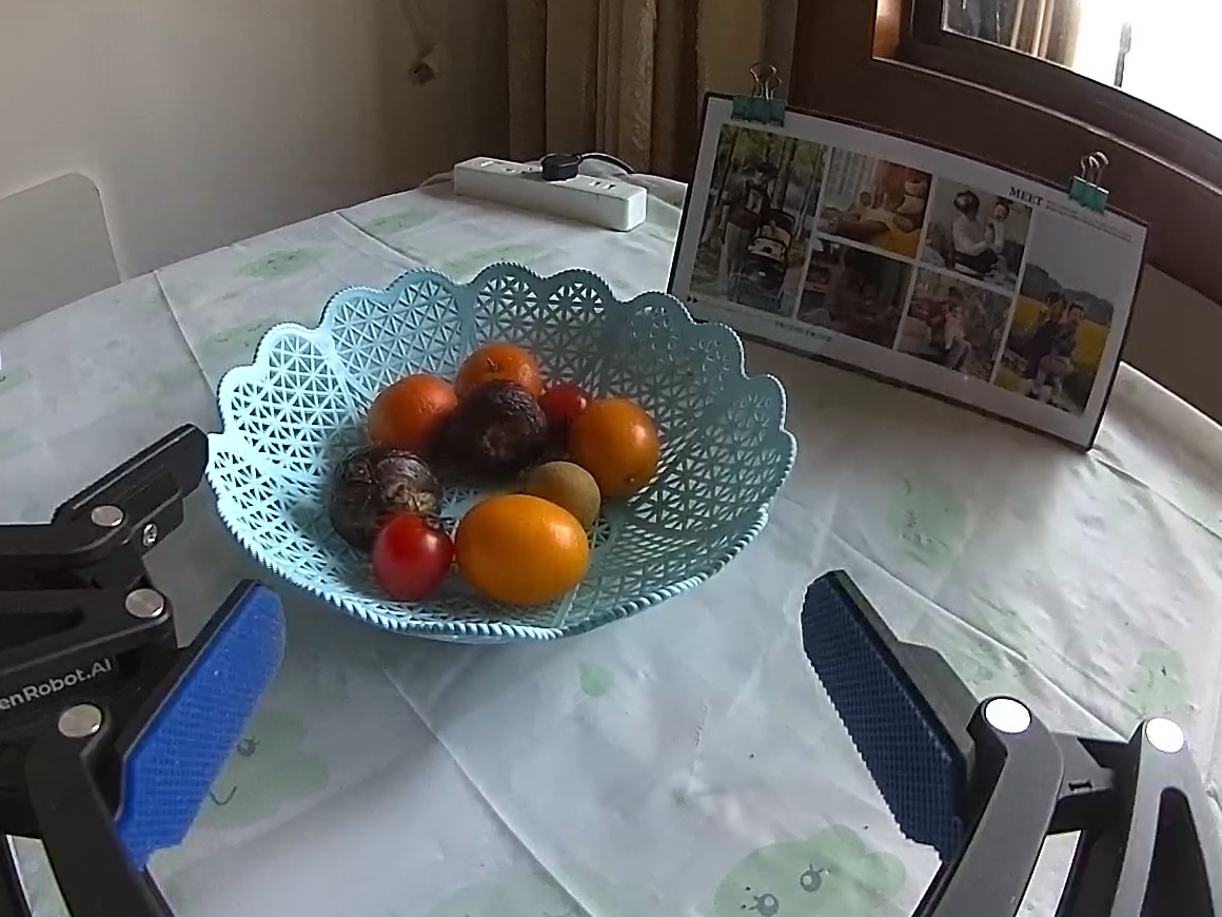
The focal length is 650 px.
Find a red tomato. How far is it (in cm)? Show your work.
Location: (411, 549)
Edge pixels: (375, 539), (443, 578)
Apparent size = √((443 - 375)² + (578 - 539)²) = 78 px
Real size ≈ 2.5 cm
Depth = focal length × real size / apparent size = 650 × 2.5 / 78 = 20.8 cm
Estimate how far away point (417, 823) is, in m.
0.15
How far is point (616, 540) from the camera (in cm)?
24.5
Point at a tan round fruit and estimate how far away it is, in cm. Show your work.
Location: (563, 483)
Edge pixels: (535, 468), (600, 508)
Apparent size = √((600 - 535)² + (508 - 468)²) = 76 px
Real size ≈ 2.8 cm
Depth = focal length × real size / apparent size = 650 × 2.8 / 76 = 23.9 cm
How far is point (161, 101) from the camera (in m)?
0.62
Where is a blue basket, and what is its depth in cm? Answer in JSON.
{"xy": [294, 411], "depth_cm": 26.2}
